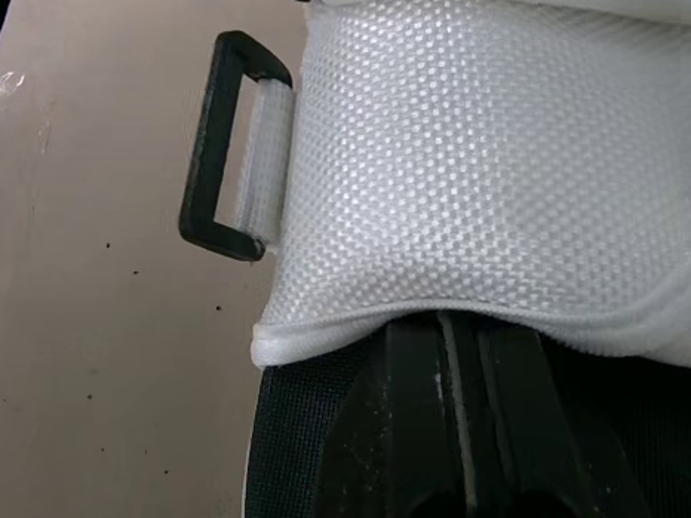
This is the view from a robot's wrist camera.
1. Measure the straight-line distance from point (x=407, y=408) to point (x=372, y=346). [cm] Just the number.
1.4
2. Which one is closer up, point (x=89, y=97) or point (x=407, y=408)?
point (x=407, y=408)
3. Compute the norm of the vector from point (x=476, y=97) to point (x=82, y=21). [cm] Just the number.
16.3
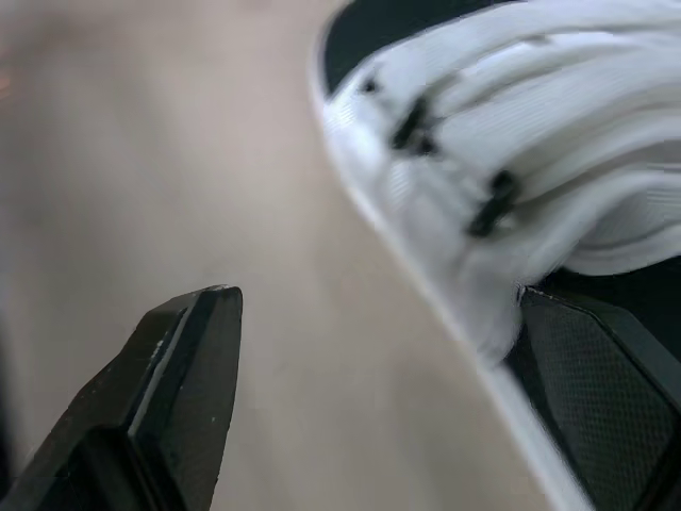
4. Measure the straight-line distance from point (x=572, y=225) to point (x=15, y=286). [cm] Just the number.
20.3
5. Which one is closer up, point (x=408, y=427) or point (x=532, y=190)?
point (x=532, y=190)
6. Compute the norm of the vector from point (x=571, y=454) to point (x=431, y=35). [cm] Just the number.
10.3
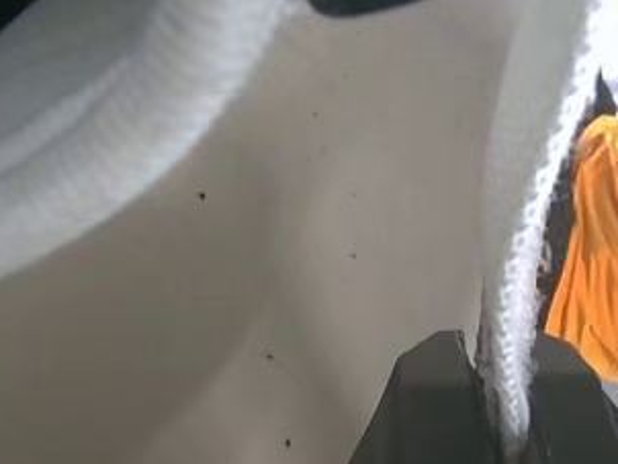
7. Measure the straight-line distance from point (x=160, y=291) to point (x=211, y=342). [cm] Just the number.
1.1
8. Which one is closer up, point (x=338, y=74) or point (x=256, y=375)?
point (x=256, y=375)
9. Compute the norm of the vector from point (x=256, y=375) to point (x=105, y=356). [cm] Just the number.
2.7
